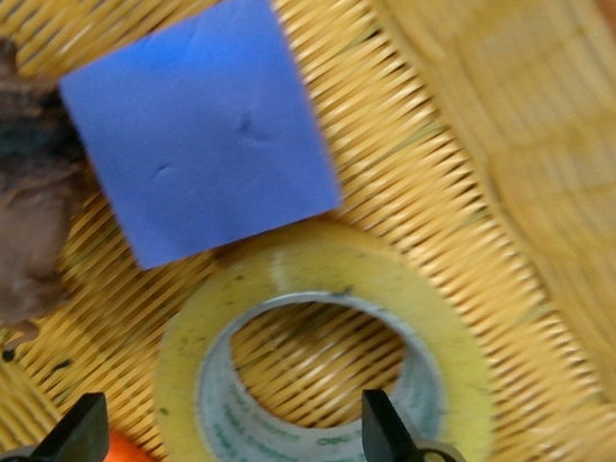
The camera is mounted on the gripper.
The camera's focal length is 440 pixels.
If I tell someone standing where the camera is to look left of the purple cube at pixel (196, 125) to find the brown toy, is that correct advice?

yes

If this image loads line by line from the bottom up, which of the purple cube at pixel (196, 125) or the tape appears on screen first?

the tape

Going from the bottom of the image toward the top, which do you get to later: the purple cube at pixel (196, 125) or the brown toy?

the purple cube

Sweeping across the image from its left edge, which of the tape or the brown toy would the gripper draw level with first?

the brown toy

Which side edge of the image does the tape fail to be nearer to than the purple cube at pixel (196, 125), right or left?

left

